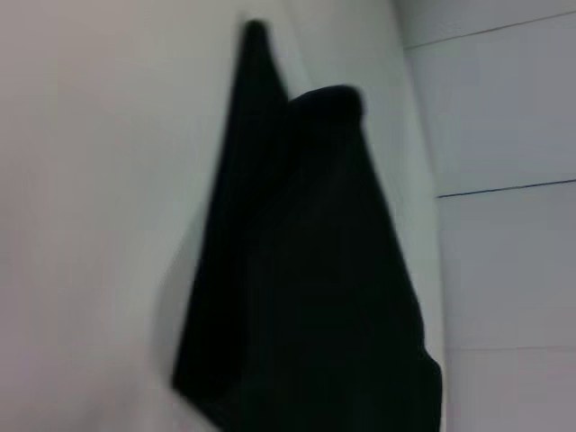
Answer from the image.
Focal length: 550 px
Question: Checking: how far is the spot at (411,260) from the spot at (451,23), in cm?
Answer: 49.1 cm

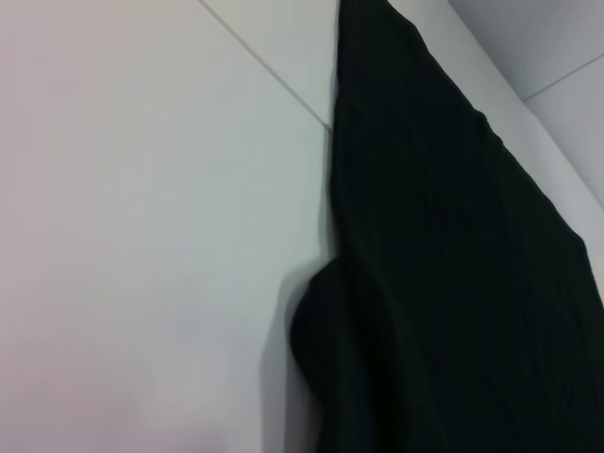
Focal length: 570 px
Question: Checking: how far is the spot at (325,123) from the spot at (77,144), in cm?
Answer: 19.1 cm

